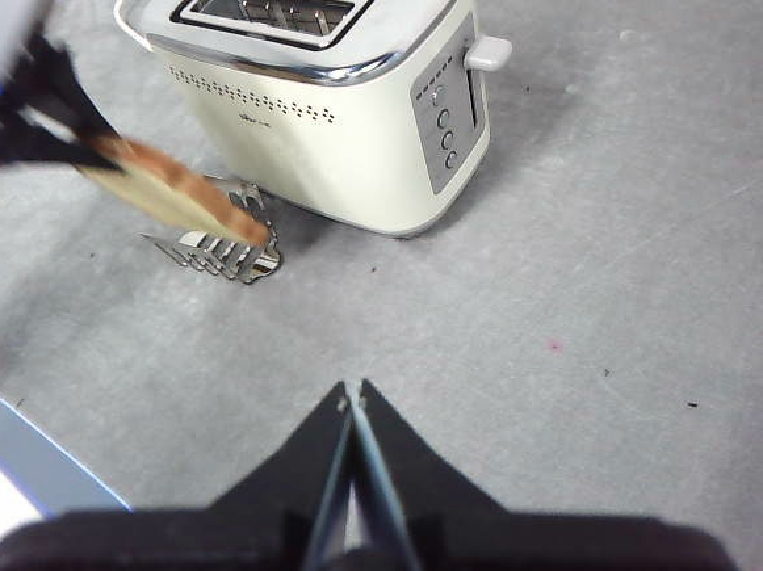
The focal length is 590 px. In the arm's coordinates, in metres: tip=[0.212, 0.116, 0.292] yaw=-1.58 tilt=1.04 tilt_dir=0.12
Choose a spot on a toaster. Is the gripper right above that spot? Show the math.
Toaster: at (332, 80)
Where the gripper would land: below the picture
Error right in the picture ≈ -0.033 m
Error up in the picture ≈ 0.270 m
Picture right, in the arm's axes = (cos(yaw), sin(yaw)) = (cos(-1.58), sin(-1.58)) = (-0.009, -1.000)
Picture up, in the arm's axes = (-sin(yaw), cos(yaw)) = (1.000, -0.009)
Move = error right × picture right + error up × picture up = -0.033 × (-0.009, -1.000) + 0.270 × (1.000, -0.009) = (0.270, 0.031) m
New position = tip + move = (0.212, 0.116) + (0.270, 0.031) = (0.482, 0.147) m
Length of the move = √(0.270² + 0.031²) = 0.272 m
Lined up (within 0.02 m)? 0.272 ≥ 0.02, so no
